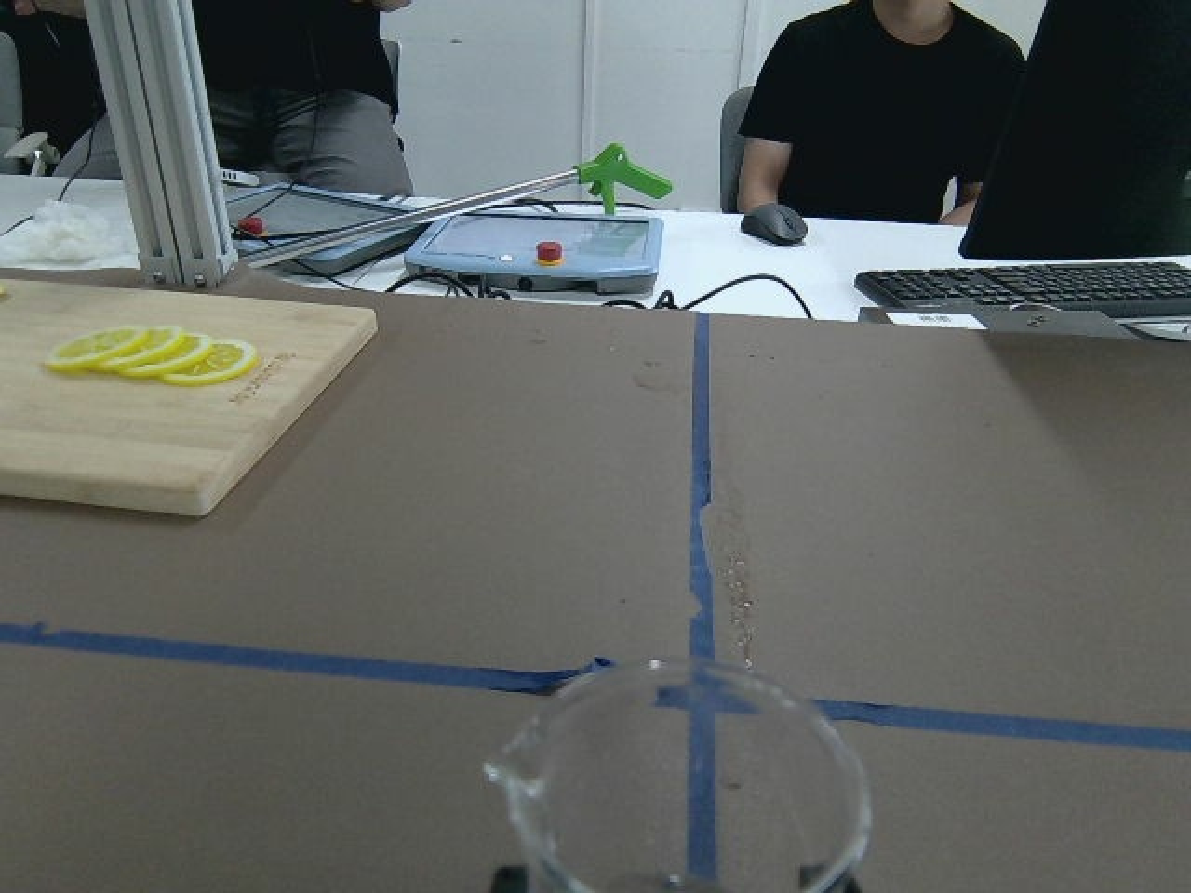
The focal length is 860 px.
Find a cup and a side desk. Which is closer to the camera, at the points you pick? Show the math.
Cup: at (682, 778), depth ≈ 28.6 cm
Side desk: at (847, 246), depth ≈ 118.0 cm
Compare the depths: 28.6 < 118.0
Closer to the camera: cup
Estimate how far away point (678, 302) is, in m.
0.977
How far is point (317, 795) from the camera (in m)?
0.284
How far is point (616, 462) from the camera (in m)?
0.474
